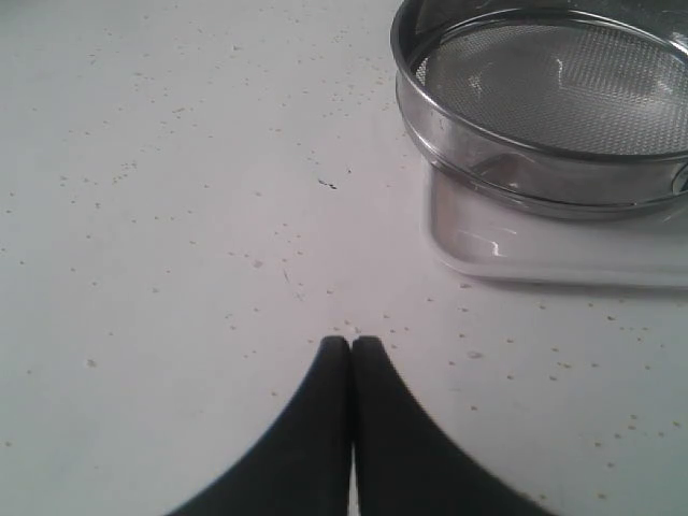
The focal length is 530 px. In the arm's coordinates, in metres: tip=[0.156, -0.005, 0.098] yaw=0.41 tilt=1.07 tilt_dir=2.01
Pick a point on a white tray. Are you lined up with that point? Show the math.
White tray: at (484, 239)
Going straight down, the gripper lands at: (360, 508)
Gap right in the image ≈ 0.069 m
Gap up in the image ≈ 0.128 m
Image right, in the arm's axes = (cos(yaw), sin(yaw)) = (cos(0.41), sin(0.41)) = (0.917, 0.399)
Image up, in the arm's axes = (-sin(yaw), cos(yaw)) = (-0.399, 0.917)
Move = gap right · image right + gap up · image up = 0.069 · (0.917, 0.399) + 0.128 · (-0.399, 0.917) = (0.012, 0.145) m
Target = tip + move = (0.156, -0.005) + (0.012, 0.145) = (0.168, 0.140) m
Distance to move = √(0.012² + 0.145²) = 0.145 m
Lined up (within 0.02 m)? 0.145 ≥ 0.02, so no
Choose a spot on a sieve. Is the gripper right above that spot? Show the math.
Sieve: at (550, 104)
Going straight down, the gripper lands at: (360, 508)
Gap right in the image ≈ 0.122 m
Gap up in the image ≈ 0.222 m
Image right, in the arm's axes = (cos(yaw), sin(yaw)) = (cos(0.41), sin(0.41)) = (0.917, 0.399)
Image up, in the arm's axes = (-sin(yaw), cos(yaw)) = (-0.399, 0.917)
Move = gap right · image right + gap up · image up = 0.122 · (0.917, 0.399) + 0.222 · (-0.399, 0.917) = (0.023, 0.252) m
Target = tip + move = (0.156, -0.005) + (0.023, 0.252) = (0.179, 0.247) m
Distance to move = √(0.023² + 0.252²) = 0.253 m
Lined up (within 0.02 m)? 0.253 ≥ 0.02, so no
